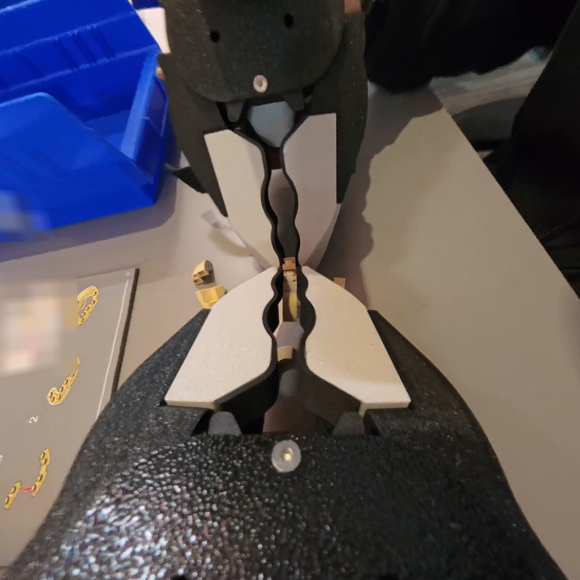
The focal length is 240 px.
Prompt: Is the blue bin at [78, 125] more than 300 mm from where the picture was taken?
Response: no

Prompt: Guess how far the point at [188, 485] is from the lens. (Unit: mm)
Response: 45 mm

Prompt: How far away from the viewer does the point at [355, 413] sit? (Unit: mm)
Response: 60 mm

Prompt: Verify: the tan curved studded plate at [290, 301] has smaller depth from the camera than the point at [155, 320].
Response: yes

